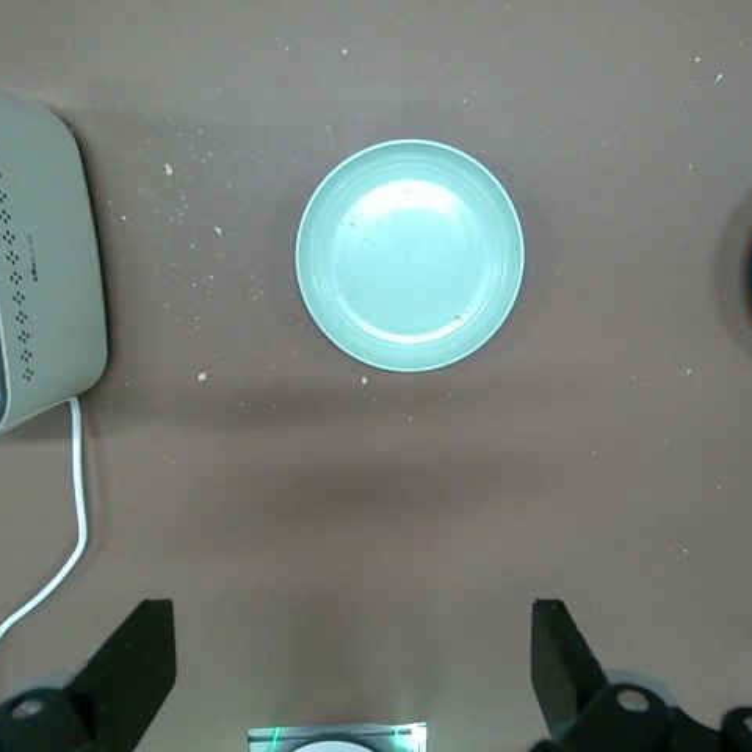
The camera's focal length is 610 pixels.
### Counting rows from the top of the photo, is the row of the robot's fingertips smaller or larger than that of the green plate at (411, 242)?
The row number is larger for the robot's fingertips.

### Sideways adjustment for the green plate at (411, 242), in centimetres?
Just about 2.5 centimetres to the right.

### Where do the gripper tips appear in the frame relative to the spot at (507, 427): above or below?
In the frame, the gripper tips are below the spot at (507, 427).

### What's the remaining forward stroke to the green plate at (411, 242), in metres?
0.393 metres along the approach axis.

